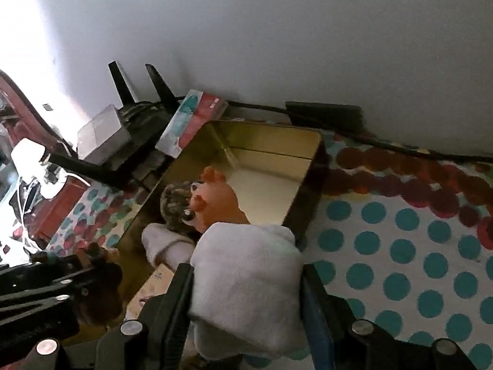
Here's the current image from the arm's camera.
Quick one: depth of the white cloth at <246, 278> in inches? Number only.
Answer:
4.1
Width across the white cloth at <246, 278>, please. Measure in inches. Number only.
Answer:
1.6
